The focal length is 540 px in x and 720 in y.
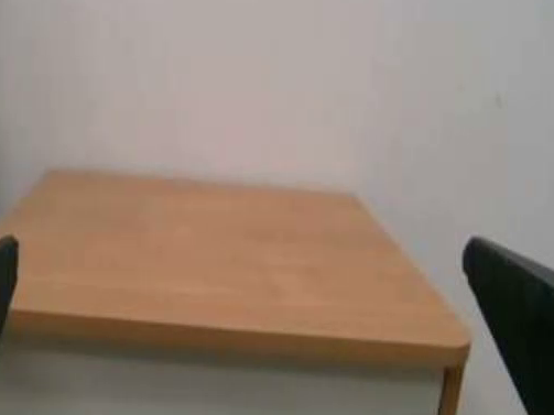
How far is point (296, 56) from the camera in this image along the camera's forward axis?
68.4 cm

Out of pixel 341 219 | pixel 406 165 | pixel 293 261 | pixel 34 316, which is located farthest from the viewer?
pixel 406 165

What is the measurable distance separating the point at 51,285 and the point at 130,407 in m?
0.091

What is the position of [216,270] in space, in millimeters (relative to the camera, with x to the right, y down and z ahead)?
(-51, 39, 446)

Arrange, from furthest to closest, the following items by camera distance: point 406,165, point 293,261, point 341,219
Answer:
point 406,165 > point 341,219 > point 293,261

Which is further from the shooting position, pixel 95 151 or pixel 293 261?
pixel 95 151

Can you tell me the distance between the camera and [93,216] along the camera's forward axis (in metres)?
0.528

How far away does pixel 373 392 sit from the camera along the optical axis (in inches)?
15.99

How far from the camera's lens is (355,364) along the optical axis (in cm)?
39.8

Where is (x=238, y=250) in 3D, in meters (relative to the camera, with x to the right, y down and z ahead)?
(-0.036, 0.029, 0.492)

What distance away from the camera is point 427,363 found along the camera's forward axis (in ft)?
1.277

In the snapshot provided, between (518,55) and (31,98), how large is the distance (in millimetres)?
610

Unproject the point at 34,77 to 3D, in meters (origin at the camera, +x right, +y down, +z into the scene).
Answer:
(-0.306, -0.125, 0.647)

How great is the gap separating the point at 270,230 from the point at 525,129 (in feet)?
1.248

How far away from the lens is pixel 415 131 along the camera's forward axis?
722 millimetres

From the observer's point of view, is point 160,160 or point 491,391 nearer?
point 160,160

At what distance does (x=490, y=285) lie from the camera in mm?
122

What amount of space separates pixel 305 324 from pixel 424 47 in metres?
0.412

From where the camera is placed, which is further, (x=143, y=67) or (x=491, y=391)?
(x=491, y=391)

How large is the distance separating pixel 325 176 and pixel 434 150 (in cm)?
14.0

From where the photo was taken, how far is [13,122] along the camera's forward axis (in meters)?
0.653

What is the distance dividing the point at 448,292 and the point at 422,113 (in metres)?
0.190

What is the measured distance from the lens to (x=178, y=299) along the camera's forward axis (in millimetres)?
392
